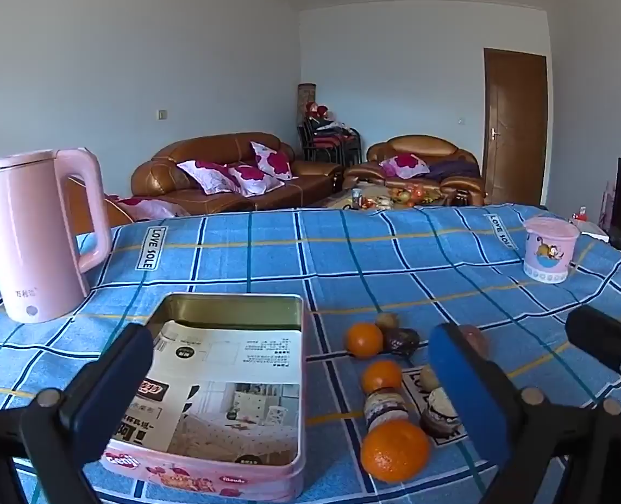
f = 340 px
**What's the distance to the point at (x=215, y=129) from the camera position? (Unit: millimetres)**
3084 mm

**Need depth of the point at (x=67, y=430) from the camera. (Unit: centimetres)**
5.3 cm

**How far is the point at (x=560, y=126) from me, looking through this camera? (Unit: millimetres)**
3000 mm

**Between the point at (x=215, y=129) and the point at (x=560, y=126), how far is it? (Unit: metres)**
4.073 m

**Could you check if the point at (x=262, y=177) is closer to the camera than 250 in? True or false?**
true

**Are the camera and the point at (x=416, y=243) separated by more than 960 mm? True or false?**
false

